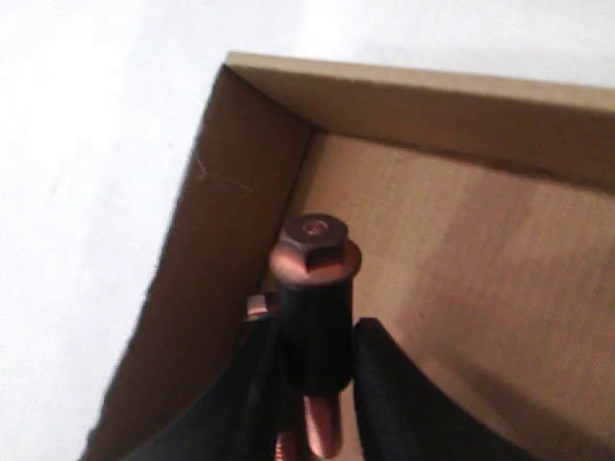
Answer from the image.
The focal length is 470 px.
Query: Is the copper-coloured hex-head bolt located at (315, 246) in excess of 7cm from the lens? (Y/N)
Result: Y
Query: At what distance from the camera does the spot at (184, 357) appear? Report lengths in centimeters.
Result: 17.0cm
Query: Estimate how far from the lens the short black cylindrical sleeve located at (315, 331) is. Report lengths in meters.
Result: 0.100m
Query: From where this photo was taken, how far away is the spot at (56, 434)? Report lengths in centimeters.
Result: 25.2cm
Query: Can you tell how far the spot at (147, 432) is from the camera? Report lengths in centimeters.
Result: 16.6cm
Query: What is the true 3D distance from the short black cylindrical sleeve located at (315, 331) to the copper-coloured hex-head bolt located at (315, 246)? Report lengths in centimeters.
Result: 2.0cm
